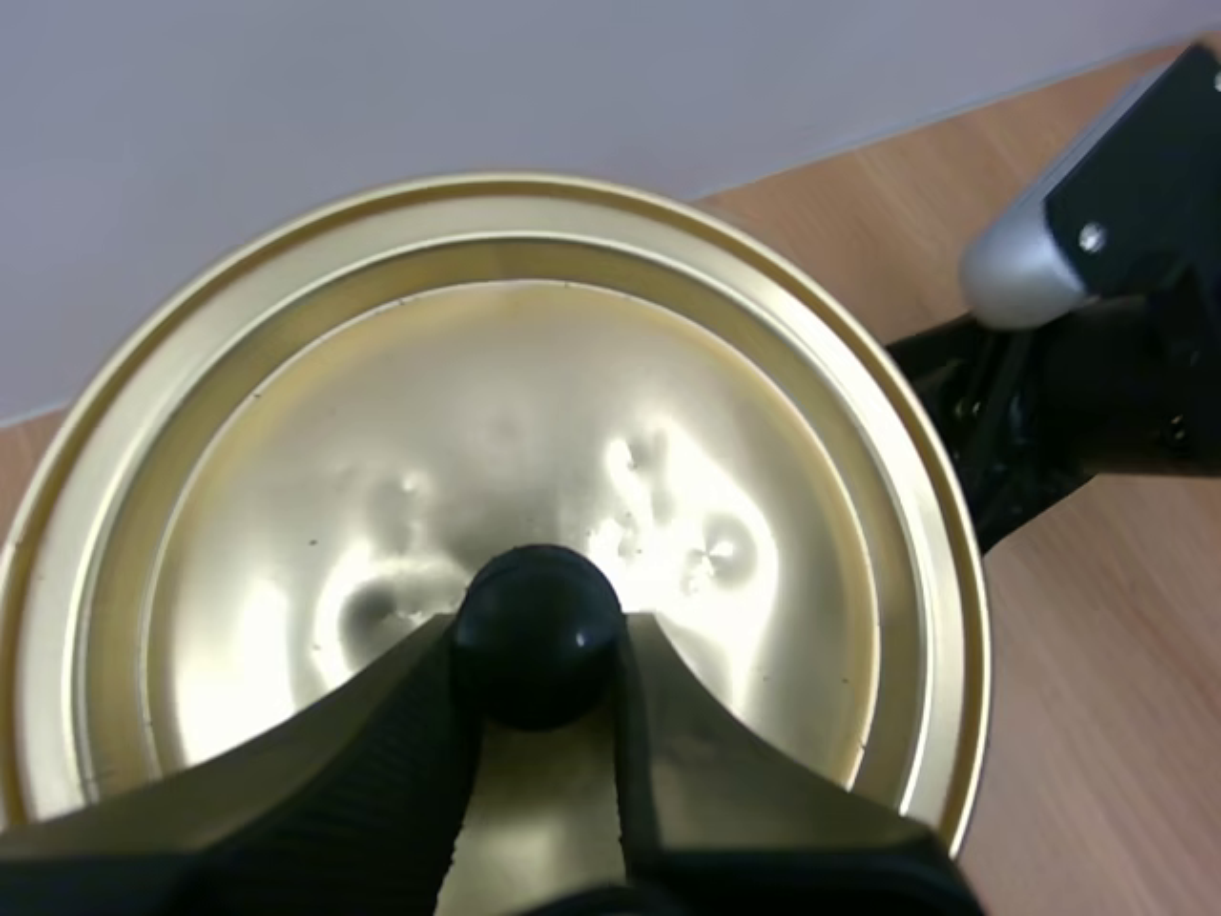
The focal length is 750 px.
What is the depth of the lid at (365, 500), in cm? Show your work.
Physical span ≈ 16.0 cm
Opposite edges: (31, 492), (967, 517)
Span in the image = √((967 - 31)² + (517 - 492)²) = 936 px
Distance from the camera = focal length · physical span / span in the image = 750 · 16.0 / 936 = 12.8 cm
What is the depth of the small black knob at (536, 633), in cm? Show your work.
Physical span ≈ 2.8 cm
Opposite edges: (514, 726), (558, 548)
Span in the image = √((558 - 514)² + (726 - 548)²) = 183 px
Distance from the camera = focal length · physical span / span in the image = 750 · 2.8 / 183 = 11.5 cm
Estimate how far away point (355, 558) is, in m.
0.132
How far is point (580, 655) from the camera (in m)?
0.112
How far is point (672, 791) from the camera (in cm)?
6.3
